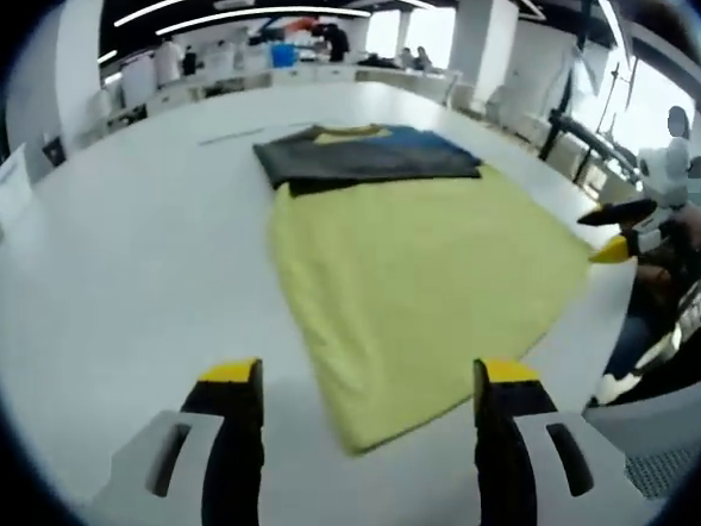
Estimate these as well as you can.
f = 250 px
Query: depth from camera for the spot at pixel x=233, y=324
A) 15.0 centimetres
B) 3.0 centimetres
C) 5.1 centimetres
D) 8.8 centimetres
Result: A
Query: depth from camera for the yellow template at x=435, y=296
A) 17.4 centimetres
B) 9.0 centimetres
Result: A
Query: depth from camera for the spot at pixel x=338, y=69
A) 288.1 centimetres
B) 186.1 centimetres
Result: B
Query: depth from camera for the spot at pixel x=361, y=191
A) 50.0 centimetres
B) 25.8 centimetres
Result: B
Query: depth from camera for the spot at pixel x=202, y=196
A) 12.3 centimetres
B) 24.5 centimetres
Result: B
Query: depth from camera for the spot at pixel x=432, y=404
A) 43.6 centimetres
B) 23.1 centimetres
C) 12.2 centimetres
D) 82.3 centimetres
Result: C
